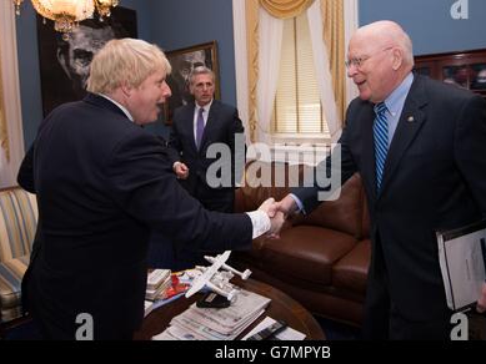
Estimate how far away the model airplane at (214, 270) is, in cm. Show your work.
Endpoints: (185, 295), (250, 271)
Actual size ≈ 35.8 cm
Size in the image = √((250 − 185)² + (295 − 271)²) = 69 px
Focal length ≈ 410 px
Distance = focal length × actual size / size in the image = 410 × 35.8 / 69 = 212.7 cm
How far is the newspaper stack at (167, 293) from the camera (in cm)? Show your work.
Endpoints: (144, 307), (191, 281)
Actual size ≈ 28.6 cm
Size in the image = √((191 − 144)² + (307 − 281)²) = 54 px
Distance = focal length × actual size / size in the image = 410 × 28.6 / 54 = 217.1 cm
